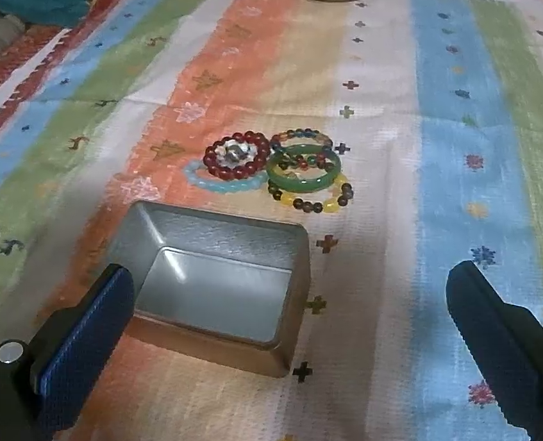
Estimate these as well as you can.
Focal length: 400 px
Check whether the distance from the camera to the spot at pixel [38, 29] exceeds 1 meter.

no

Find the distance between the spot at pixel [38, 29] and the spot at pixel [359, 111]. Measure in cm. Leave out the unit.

75.9

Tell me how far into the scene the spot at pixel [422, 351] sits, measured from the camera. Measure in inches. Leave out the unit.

10.5

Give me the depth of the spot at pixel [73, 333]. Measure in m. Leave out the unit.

0.081

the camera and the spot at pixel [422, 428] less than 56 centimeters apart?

yes

